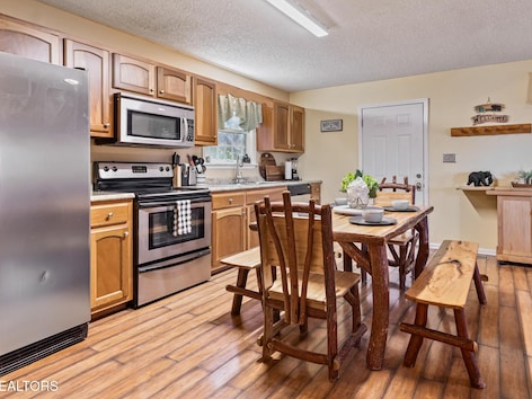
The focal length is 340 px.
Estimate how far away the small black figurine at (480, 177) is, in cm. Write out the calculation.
Opposite edges: (467, 178), (493, 178)
Real span ≈ 33.0 cm
Span in pixels = 493 - 467 = 26 px
Distance = focal length * real span / span in pixels = 340 * 33.0 / 26 = 431.5 cm
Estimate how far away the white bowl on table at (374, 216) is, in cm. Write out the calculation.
Opposite edges: (361, 215), (384, 215)
Real span ≈ 14.4 cm
Span in pixels = 384 - 361 = 23 px
Distance = focal length * real span / span in pixels = 340 * 14.4 / 23 = 212.9 cm
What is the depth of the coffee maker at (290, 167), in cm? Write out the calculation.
Opposite edges: (291, 158), (291, 180)
Real span ≈ 35.9 cm
Span in pixels = 180 - 158 = 22 px
Distance = focal length * real span / span in pixels = 340 * 35.9 / 22 = 554.8 cm
